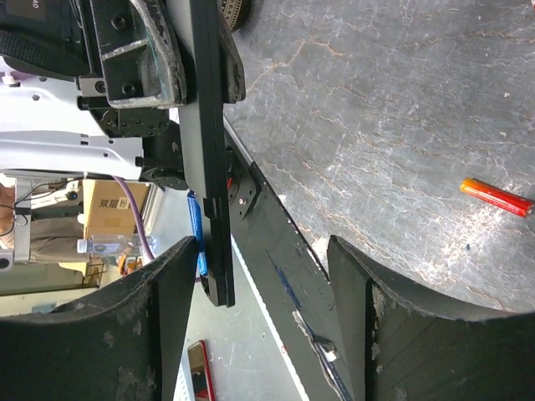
[request] Is it a move to the right to line the TCP up with the orange battery at (510, 202)? Return JSON.
[reply] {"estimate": true}
[request] Test item: indicate whether the blue battery at (196, 216) is located left or right of the gripper. Return JSON.
[reply] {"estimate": "left"}
[request] Report the distance the orange battery at (510, 202) lies ahead of the fingertips along the gripper's heading. Give it in millimeters. A rough figure will do. Return JSON.
[reply] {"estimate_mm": 45}
